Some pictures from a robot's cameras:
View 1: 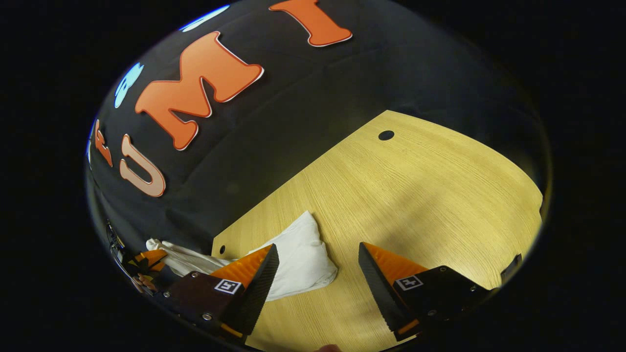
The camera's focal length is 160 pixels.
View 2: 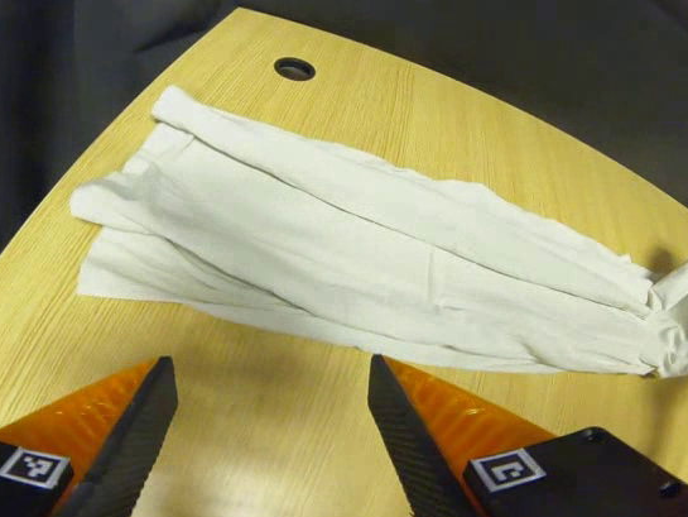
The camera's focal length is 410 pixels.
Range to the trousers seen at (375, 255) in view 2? 37.0 cm
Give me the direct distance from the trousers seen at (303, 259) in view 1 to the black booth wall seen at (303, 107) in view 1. 44.7 cm
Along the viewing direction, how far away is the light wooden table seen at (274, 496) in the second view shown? 24.1 cm
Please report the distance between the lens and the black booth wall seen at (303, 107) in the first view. 41.7 cm
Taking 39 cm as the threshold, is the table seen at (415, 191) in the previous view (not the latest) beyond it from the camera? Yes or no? No
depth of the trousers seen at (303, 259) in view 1 28.2 cm
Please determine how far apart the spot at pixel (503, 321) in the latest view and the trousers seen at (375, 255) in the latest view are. 14.6 cm
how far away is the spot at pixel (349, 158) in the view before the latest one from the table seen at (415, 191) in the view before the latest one 24.0 cm
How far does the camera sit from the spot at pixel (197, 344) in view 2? 27.8 cm
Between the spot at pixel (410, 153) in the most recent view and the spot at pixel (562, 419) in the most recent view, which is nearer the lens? The spot at pixel (562, 419) in the most recent view
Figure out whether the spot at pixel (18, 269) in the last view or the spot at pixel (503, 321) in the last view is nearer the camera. The spot at pixel (18, 269) in the last view
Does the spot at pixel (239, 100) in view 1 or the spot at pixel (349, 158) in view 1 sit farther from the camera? The spot at pixel (349, 158) in view 1
